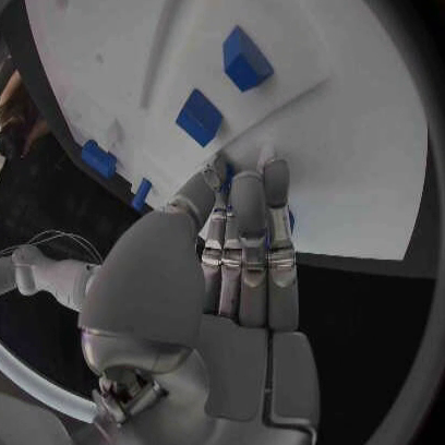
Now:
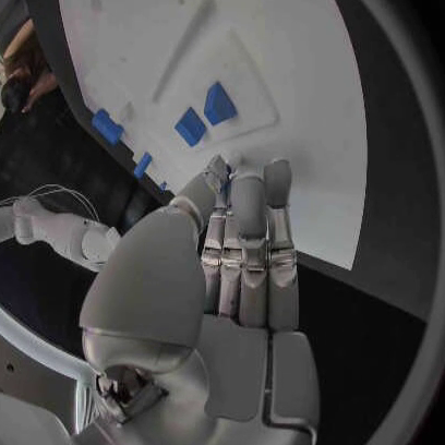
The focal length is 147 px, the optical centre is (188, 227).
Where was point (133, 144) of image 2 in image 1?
[130, 174]
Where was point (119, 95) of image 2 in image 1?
[103, 113]
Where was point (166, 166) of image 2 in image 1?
[168, 190]
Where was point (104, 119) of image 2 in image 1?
[93, 150]
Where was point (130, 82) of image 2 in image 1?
[112, 89]
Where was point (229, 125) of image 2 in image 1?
[258, 98]
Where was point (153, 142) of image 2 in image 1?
[150, 163]
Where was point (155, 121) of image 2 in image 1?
[149, 134]
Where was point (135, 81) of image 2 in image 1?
[118, 84]
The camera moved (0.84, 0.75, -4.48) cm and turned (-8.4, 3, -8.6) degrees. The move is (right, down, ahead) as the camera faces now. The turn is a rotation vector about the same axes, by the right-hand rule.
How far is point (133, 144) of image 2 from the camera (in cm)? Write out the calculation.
Match in image 1: (130, 174)
Lens distortion: too large to triangulate
Depth: about 27.4 cm
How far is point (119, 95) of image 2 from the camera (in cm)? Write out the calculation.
Match in image 1: (103, 113)
Lens distortion: too large to triangulate
Depth: about 15.0 cm
